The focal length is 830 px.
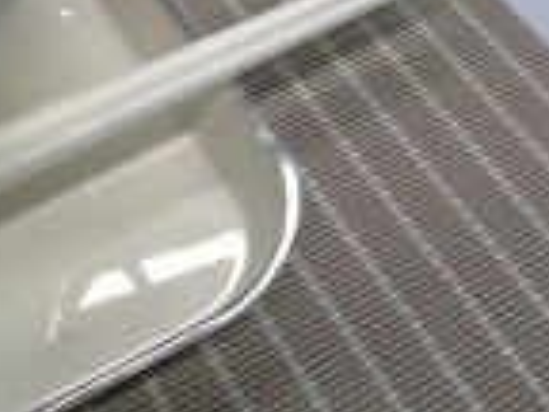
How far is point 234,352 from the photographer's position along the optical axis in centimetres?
16.2

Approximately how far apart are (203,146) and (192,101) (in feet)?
0.034

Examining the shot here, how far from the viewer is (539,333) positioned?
0.166 m

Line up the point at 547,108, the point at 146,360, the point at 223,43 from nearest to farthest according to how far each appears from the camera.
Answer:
the point at 146,360 < the point at 223,43 < the point at 547,108

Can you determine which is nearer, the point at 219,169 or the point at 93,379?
the point at 93,379

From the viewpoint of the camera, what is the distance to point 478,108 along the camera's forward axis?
198mm

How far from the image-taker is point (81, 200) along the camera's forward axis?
6.97 inches

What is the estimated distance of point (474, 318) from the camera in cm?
16.7

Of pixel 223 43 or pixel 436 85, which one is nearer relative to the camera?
pixel 223 43

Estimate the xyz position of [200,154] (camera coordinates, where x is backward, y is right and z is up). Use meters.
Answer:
(-0.184, -0.016, 0.011)

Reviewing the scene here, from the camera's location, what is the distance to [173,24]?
184 millimetres

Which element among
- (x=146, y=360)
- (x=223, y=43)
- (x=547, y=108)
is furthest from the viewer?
(x=547, y=108)

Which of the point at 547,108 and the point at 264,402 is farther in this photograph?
the point at 547,108

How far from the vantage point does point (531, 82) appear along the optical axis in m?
0.203

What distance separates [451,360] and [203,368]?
0.049m

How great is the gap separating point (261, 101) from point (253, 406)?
74 millimetres

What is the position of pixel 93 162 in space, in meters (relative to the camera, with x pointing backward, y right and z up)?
(-0.182, -0.040, 0.009)

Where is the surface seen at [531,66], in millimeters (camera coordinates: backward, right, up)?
(-206, 64, 35)

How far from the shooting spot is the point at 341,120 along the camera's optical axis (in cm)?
19.4

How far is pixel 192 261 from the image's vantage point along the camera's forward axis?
17.0 cm

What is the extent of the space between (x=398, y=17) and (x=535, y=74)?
37mm

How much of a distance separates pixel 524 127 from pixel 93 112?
0.100 m

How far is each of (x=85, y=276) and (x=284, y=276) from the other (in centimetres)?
4.0
